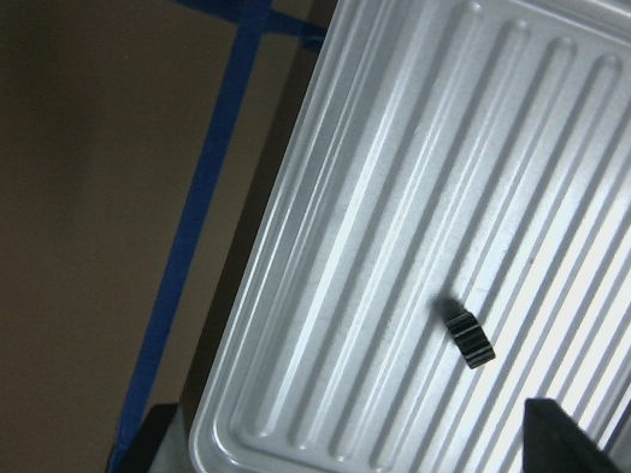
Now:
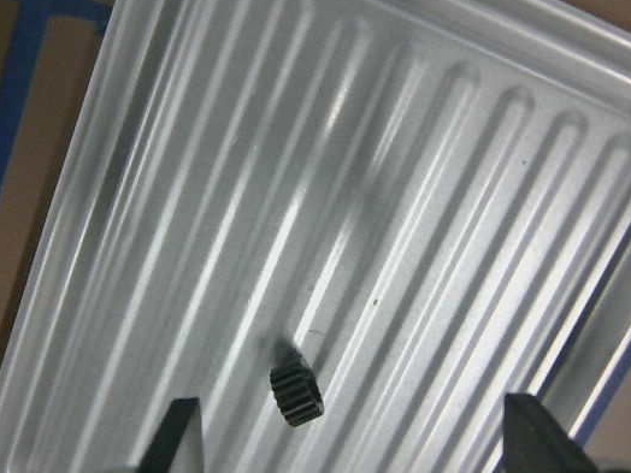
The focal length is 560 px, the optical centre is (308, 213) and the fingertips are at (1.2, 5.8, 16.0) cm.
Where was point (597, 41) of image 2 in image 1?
out of view
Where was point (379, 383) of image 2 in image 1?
[534, 331]
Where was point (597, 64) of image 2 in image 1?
out of view
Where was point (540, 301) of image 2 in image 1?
out of view
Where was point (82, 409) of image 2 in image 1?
[281, 367]
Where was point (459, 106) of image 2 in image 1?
[603, 90]
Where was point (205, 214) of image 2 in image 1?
[389, 193]
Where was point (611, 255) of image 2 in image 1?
out of view
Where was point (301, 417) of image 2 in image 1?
[479, 360]
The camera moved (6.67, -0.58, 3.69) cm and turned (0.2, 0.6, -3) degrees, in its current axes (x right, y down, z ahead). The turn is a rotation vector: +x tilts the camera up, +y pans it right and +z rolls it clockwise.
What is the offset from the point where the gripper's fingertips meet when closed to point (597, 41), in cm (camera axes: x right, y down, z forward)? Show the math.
Same point in image 1: out of view, so can't triangulate
Estimated depth ≈ 18.2 cm
Right of the camera = (x - centre x) · depth / focal length = (597 - 308) · 18.2 / 560 = 9.4 cm
Down from the camera = (y - centre y) · depth / focal length = (41 - 213) · 18.2 / 560 = -5.6 cm
Offset = (right, down, depth) - fingertips = (9.4, -5.6, 18.2) - (1.2, 5.8, 16.0) = (8.2, -11.4, 2.2) cm
Would closing now pinch that exact spot? no
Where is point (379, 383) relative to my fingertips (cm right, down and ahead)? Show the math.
Same point in image 1: (534, 331)
Lens distortion: small
Without the rotation = (534, 331) rotated by (-0.2, -0.6, 3) degrees = (521, 344)
Shift in x = 521 - 379 = 142 px
Pixels from centre = 521 - 308 = 213 px
Depth = (focal length · move right - pixels from centre · move ahead) / shift = (560 · 6.67 - 213 · 3.69) / 142 = (3735.2 - 785.97) / 142 = 2949.23 / 142 = 20.8 cm
Right of the camera = (x - centre x) · depth / focal length = (379 - 308) · 20.8 / 560 = 2.6 cm
Down from the camera = (y - centre y) · depth / focal length = (383 - 213) · 20.8 / 560 = 6.3 cm
Offset = (right, down, depth) - fingertips = (2.6, 6.3, 20.8) - (1.2, 5.8, 16.0) = (1.4, 0.5, 4.8) cm
Would closing now pinch that exact spot? no
